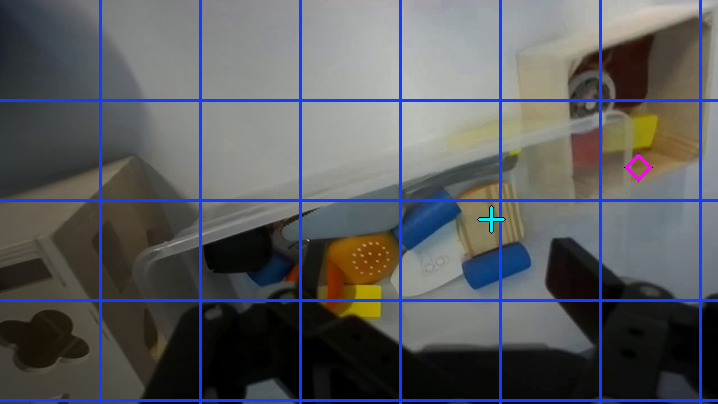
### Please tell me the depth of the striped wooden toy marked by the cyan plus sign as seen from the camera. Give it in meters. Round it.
0.41 m.

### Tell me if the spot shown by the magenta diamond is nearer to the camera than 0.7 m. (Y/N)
Y.

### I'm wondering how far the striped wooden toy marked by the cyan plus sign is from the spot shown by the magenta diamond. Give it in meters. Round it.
0.15 m.

